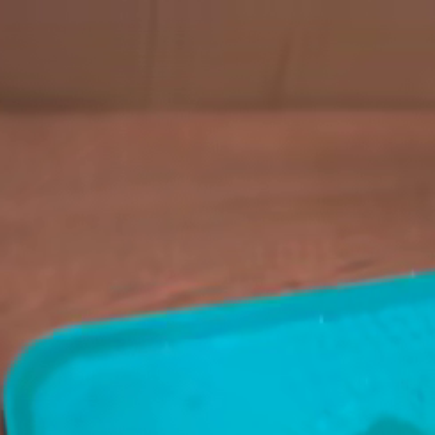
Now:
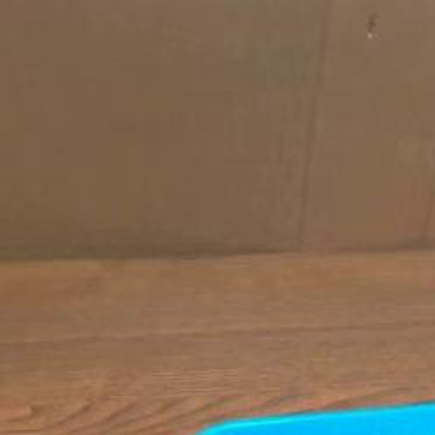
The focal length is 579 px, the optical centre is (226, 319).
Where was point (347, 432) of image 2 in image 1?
[185, 332]
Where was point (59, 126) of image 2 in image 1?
out of view
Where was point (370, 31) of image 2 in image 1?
out of view
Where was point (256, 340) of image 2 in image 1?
[97, 222]
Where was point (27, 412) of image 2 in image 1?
out of view
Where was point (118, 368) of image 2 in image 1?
out of view
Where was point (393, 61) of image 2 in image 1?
out of view
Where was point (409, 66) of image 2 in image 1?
out of view
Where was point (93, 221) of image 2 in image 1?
out of view
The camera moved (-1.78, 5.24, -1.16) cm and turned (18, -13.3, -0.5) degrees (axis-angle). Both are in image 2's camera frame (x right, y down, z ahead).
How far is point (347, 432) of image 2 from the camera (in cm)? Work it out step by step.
Same point in image 1: (185, 332)
Lens distortion: small
With the camera's turn undone = (185, 332) rotated by (-18, 13.3, 0.5) degrees = (322, 524)
Shift in y = 524 - 432 = 92 px
Pixels from centre = 524 - 319 = 205 px
Depth = (focal length × move down - pixels from centre × move ahead) / shift = (579 × 5.24 - 205 × (-1.16)) / 92 = (3033.96 - (-237.8)) / 92 = 3271.76 / 92 = 35.6 cm
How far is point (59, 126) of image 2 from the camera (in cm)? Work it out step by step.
Same point in image 1: out of view, so can't triangulate
Estimated depth ≈ 54.2 cm
